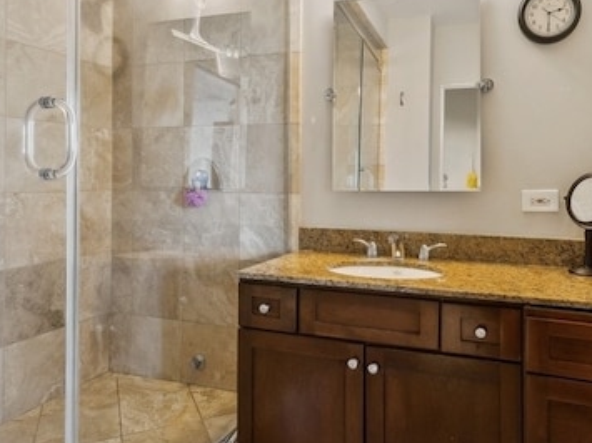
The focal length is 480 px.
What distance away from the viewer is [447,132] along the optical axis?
201cm

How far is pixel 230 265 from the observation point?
2318mm

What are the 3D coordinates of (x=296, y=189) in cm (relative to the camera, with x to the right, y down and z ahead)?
(0, -17, 233)

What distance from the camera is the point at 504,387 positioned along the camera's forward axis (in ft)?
4.84

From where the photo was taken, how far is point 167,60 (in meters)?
2.17

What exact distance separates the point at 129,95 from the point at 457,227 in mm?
1539

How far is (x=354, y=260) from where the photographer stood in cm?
209

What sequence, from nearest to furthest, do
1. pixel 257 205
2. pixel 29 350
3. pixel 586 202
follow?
1. pixel 586 202
2. pixel 29 350
3. pixel 257 205

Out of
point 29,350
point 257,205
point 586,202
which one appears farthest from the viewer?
point 257,205

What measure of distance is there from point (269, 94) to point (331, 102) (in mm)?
308

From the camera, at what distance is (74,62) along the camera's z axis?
168cm

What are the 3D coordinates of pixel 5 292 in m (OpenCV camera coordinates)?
(-1.13, 0.27, 1.99)

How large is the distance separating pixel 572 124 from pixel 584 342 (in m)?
0.91

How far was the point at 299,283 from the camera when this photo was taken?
172cm

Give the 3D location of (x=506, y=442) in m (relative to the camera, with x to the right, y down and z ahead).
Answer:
(0.63, 0.65, 1.48)

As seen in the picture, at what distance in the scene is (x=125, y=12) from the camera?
203cm

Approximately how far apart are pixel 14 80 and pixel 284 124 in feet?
3.69

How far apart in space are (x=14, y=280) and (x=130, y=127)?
0.76 metres

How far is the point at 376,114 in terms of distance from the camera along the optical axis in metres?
2.13

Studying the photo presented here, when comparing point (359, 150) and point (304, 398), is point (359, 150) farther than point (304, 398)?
Yes

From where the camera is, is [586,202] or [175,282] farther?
[175,282]

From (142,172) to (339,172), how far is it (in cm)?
89

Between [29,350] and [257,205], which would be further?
[257,205]
